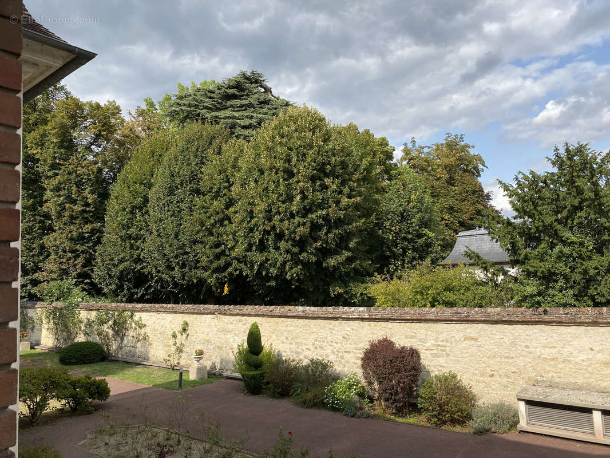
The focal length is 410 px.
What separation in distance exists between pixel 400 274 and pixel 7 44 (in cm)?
1829

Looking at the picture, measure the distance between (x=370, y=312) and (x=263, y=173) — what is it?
856cm

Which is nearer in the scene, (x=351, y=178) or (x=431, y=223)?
(x=351, y=178)

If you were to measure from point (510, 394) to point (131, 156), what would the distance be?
72.5 ft

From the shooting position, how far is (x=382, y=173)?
27.1 meters

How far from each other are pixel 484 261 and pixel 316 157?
7363 mm

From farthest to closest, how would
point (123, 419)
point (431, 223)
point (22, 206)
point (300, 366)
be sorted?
point (22, 206)
point (431, 223)
point (300, 366)
point (123, 419)

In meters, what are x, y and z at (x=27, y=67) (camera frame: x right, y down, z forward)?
(-2.14, -1.24, 3.19)

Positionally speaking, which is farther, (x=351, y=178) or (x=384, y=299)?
(x=351, y=178)

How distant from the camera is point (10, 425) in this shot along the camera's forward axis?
163 cm

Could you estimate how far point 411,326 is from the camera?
411 inches

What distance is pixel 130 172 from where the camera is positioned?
893 inches

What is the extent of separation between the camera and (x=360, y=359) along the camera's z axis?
11195 millimetres

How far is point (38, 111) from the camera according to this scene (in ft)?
86.5

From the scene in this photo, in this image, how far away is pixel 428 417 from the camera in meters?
9.20

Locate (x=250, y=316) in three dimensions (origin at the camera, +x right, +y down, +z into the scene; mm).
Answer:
(-1788, 2904, 13719)

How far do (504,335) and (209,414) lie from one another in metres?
7.04

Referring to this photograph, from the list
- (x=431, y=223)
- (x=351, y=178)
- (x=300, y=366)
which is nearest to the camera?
(x=300, y=366)

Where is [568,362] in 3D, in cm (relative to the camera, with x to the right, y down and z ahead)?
(540, 274, 851)

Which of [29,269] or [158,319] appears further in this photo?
[29,269]

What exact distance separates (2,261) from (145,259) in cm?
2019

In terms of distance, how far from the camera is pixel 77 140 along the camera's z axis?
83.7 ft

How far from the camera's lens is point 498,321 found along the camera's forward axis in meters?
9.29
